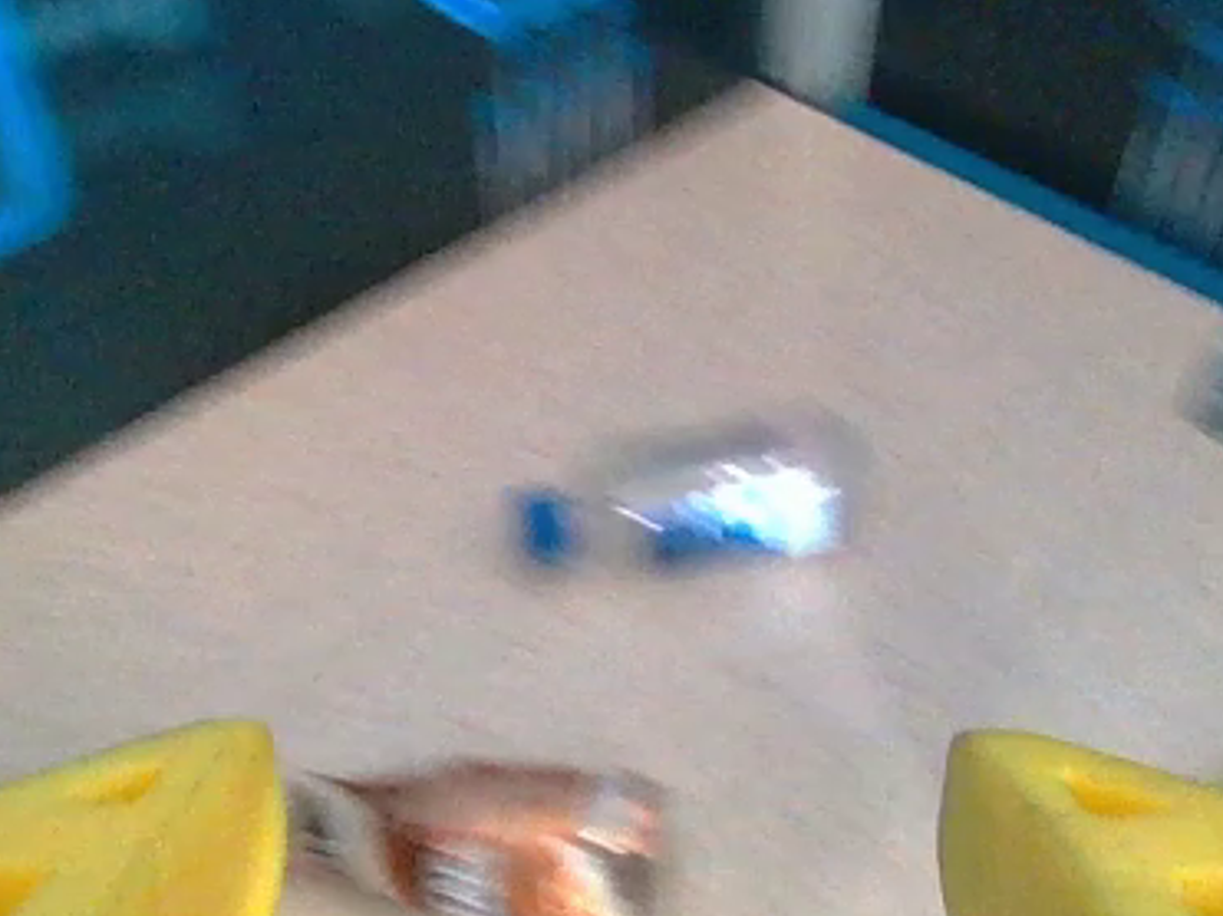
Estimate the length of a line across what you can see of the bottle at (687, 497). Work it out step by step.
Real span ≈ 6.0 cm
Endpoints: (683, 434), (693, 563)
Apparent span = √((693 − 683)² + (563 − 434)²) = 129 px
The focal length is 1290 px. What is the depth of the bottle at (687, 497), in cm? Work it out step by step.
Distance from the camera = focal length × real span ÷ apparent span = 1290 × 6.0 ÷ 129 = 60.0 cm
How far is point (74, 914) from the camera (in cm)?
6.4
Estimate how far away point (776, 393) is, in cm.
70.5
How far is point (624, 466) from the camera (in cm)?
66.6
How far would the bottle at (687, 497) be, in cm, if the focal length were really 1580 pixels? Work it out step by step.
Distance from the camera = focal length × real span ÷ apparent span = 1580 × 6.0 ÷ 129 = 73.5 cm
